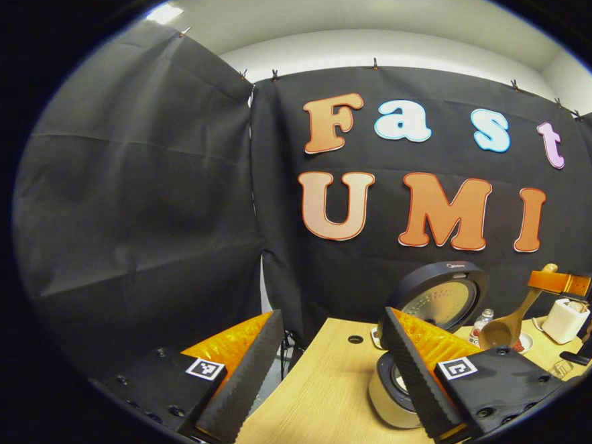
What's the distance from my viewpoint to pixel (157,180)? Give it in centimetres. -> 54.9 centimetres
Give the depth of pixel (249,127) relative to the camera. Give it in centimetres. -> 98.1 centimetres
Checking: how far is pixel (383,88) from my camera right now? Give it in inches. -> 28.0 inches
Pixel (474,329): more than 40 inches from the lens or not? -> No
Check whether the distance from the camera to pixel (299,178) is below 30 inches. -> No
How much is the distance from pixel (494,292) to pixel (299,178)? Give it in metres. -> 1.039 metres
